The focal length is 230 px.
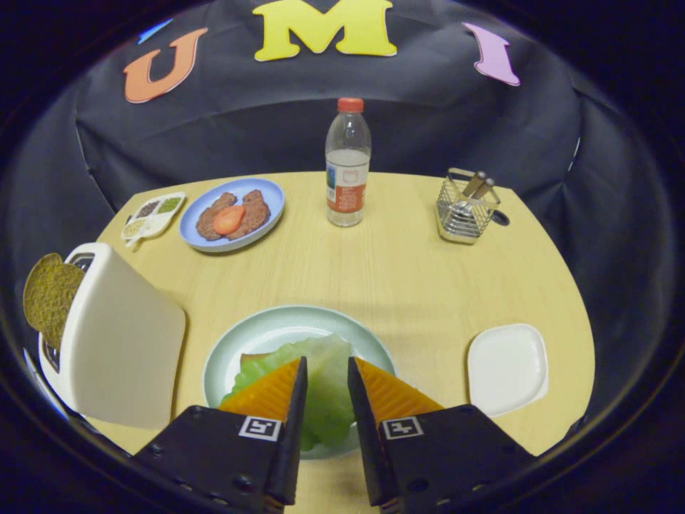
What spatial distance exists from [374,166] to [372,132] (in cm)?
12.5

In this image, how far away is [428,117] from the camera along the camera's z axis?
0.488 m

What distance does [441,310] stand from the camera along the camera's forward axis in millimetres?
286

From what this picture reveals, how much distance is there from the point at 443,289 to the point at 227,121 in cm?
69.4

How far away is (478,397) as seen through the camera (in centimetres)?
18.7

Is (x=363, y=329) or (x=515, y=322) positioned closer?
(x=363, y=329)

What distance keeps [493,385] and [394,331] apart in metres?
0.168

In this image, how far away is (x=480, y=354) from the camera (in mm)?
229

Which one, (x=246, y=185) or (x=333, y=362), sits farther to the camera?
(x=246, y=185)

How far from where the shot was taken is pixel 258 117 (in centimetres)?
47.9

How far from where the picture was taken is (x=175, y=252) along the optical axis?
34.2 centimetres

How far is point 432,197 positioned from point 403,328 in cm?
35.6

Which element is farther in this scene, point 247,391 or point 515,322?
point 515,322

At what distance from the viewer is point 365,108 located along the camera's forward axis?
1.572 feet

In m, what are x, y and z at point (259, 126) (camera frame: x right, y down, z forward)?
(-0.222, -0.416, 0.501)

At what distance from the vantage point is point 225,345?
0.219 meters

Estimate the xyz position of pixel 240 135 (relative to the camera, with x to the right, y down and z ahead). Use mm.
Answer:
(-283, -396, 515)

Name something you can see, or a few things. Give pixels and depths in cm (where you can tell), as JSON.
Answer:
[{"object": "white toaster", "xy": [121, 342]}, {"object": "pale green plate", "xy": [232, 349], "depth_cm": 22.4}]
